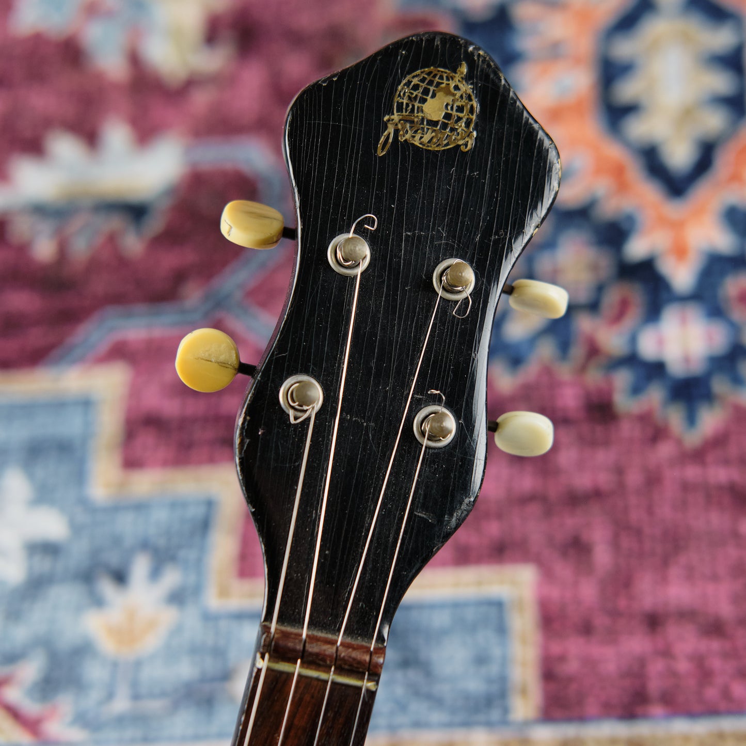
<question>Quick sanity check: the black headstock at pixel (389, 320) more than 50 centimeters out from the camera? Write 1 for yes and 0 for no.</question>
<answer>0</answer>
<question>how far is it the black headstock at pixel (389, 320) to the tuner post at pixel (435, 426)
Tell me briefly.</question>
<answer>Roughly 3.0 centimeters in a straight line.</answer>
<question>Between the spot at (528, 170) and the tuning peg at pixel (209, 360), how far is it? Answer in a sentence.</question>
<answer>My estimate is 9.6 centimeters.</answer>
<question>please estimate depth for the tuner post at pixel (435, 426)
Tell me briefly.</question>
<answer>Around 27.1 centimeters.</answer>
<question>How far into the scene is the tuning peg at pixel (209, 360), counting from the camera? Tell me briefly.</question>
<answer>Somewhere near 26.8 centimeters.</answer>
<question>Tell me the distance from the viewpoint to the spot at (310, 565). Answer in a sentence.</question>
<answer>I'd estimate 26.6 centimeters.</answer>
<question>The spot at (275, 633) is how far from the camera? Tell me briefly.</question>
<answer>Close to 26.3 centimeters.</answer>
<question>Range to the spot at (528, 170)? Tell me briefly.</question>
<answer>Somewhere near 28.2 centimeters.</answer>
